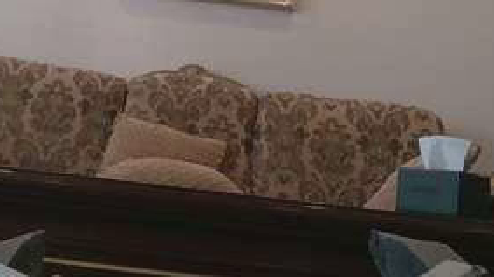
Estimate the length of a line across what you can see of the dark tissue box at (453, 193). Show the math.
Actual size ≈ 15.9 cm
Endpoints: (399, 189), (489, 196)
Apparent size = √((489 - 399)² + (196 - 189)²) = 90 px
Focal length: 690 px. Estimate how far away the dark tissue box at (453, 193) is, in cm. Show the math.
Distance from the camera = focal length × actual size / apparent size = 690 × 15.9 / 90 = 121.9 cm
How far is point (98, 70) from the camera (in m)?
3.15
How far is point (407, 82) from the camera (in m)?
3.14
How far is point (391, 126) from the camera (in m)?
2.78
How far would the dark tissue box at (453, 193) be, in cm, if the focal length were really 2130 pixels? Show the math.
Distance from the camera = focal length × actual size / apparent size = 2130 × 15.9 / 90 = 376.3 cm
